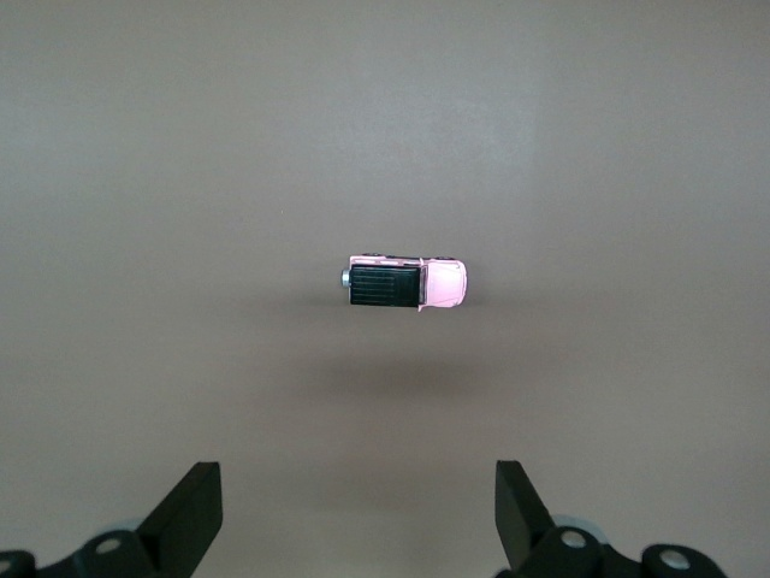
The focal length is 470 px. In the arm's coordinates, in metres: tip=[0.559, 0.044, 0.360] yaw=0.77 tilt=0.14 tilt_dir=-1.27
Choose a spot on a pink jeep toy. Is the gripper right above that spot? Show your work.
Pink jeep toy: pixel (378, 279)
Spot straight below the gripper: (399, 287)
Error right in the picture ≈ -0.021 m
Error up in the picture ≈ 0.009 m
Picture right, in the arm's axes = (cos(yaw), sin(yaw)) = (cos(0.77), sin(0.77)) = (0.718, 0.696)
Picture up, in the arm's axes = (-sin(yaw), cos(yaw)) = (-0.696, 0.718)
Move = error right × picture right + error up × picture up = -0.021 × (0.718, 0.696) + 0.009 × (-0.696, 0.718) = (-0.021, -0.008) m
Target = tip + move = (0.559, 0.044) + (-0.021, -0.008) = (0.538, 0.036) m
Distance to move = √((-0.021)² + (-0.008)²) = 0.022 m
Lined up (within 0.02 m)? 0.022 ≥ 0.02, so no
